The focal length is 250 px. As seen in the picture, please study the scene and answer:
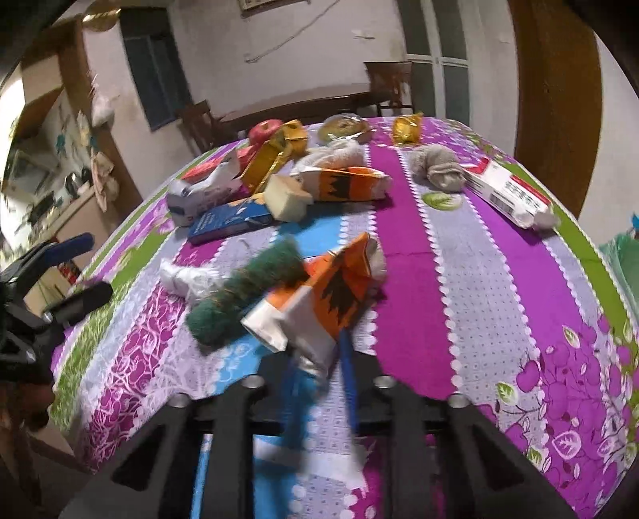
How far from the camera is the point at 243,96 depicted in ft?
6.046

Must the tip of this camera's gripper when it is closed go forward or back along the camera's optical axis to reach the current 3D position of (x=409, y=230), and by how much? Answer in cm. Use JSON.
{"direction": "forward", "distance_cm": 6.6}

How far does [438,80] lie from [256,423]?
8.681ft

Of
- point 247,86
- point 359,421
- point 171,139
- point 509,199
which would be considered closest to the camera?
point 359,421

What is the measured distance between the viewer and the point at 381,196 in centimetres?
23.2

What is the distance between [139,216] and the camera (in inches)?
15.31

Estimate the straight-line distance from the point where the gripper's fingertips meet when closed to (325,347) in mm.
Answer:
9

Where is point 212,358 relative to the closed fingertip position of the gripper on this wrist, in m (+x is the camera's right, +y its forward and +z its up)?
(-0.072, 0.015, -0.020)

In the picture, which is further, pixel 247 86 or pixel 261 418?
pixel 247 86

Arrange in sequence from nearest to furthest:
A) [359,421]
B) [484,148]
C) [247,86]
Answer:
[359,421] → [484,148] → [247,86]

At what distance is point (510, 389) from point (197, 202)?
1.105 ft

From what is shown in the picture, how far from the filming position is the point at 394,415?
61 millimetres

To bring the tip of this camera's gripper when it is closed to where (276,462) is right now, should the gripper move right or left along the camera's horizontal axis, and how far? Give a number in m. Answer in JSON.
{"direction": "left", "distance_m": 0.022}

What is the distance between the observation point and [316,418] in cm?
10.8

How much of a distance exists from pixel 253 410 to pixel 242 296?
86mm

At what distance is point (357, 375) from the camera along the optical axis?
0.084 m

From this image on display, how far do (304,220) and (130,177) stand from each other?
156.2 cm

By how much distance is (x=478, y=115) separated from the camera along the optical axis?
166.9 centimetres

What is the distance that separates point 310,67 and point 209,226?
7.393ft

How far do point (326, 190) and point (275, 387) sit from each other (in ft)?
0.658

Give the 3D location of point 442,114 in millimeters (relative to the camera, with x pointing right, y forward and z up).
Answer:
(1215, 1824, 1560)

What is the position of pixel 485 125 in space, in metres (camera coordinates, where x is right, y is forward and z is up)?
(1.657, 1.702, 1.465)

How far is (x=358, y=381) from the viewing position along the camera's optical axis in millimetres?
81

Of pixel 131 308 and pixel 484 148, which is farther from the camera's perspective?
pixel 484 148

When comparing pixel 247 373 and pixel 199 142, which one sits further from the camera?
pixel 199 142

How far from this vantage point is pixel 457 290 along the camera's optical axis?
14.4 centimetres

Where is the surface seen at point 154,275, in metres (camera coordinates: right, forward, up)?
(-0.182, 0.227, -0.003)
